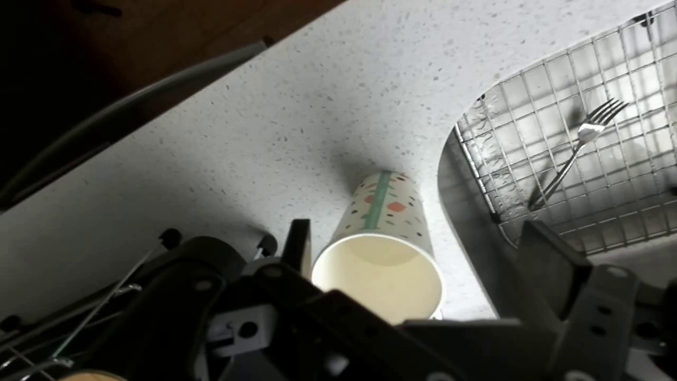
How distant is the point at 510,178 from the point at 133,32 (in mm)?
1265

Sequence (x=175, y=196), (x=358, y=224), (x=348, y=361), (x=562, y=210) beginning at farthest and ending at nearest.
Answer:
(x=562, y=210), (x=175, y=196), (x=358, y=224), (x=348, y=361)

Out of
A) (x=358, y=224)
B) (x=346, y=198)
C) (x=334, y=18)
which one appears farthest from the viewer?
(x=346, y=198)

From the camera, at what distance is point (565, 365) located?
73mm

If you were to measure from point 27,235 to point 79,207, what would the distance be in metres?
0.101

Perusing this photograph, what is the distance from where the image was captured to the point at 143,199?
40.1 centimetres

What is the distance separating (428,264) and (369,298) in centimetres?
5.2

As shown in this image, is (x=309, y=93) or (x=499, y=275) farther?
(x=499, y=275)

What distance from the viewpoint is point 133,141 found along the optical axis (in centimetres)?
36.7

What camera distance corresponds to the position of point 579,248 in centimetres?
59.2

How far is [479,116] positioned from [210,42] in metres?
0.993

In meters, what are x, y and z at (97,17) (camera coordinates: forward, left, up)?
(1.271, 0.800, 0.572)

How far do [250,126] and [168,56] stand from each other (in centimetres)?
113.1

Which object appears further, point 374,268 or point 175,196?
point 175,196

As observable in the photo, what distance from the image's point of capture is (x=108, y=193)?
40.6 cm

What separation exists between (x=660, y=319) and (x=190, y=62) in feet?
4.518

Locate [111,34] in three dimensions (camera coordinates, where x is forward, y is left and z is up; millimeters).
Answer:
(1285, 761, 521)

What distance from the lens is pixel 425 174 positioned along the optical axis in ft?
1.076

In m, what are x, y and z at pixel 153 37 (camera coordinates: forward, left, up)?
(1.259, 0.611, 0.501)

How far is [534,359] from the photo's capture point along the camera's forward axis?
8.5 cm

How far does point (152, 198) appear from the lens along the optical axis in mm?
398

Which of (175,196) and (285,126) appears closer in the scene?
(285,126)

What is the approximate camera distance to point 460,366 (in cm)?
8.2
